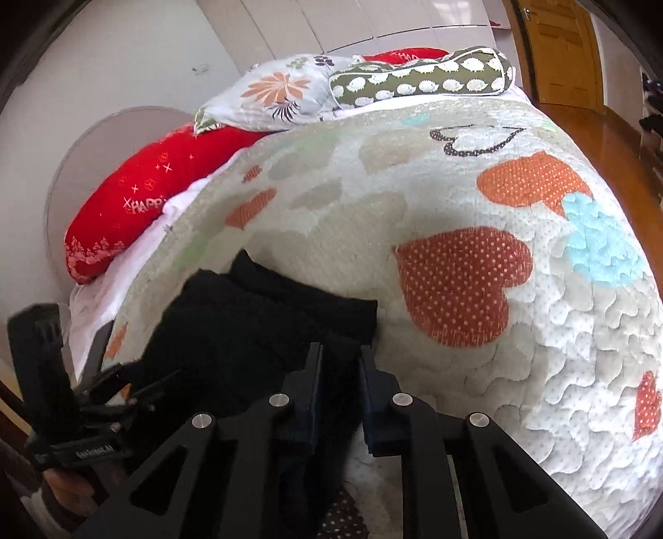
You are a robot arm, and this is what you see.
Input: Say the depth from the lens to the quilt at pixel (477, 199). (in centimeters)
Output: 17.1 centimeters, roughly.
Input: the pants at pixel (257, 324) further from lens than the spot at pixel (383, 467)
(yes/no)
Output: Yes
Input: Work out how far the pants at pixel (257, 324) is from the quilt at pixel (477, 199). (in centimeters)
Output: Somewhere around 18.7 centimeters.
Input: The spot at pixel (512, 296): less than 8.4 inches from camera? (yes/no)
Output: Yes
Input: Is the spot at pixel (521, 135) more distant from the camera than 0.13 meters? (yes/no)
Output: Yes
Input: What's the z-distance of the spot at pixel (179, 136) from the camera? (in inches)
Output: The spot at pixel (179, 136) sits about 23.0 inches away.
